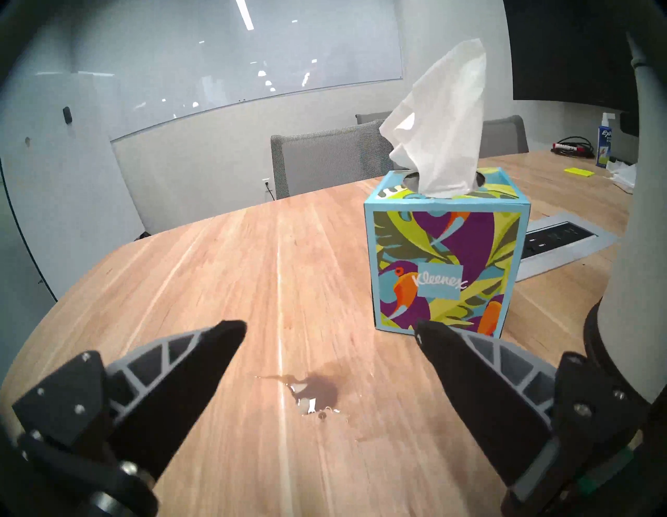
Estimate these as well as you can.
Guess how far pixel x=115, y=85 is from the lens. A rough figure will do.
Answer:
169 cm.
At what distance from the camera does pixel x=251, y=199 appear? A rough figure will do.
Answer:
237 cm.
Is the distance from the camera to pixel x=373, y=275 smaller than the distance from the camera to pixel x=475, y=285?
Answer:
No.
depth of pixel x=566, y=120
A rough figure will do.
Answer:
87 cm.
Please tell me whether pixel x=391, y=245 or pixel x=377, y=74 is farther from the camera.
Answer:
Pixel x=377, y=74.
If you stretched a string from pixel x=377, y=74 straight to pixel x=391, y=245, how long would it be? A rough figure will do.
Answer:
251 cm.
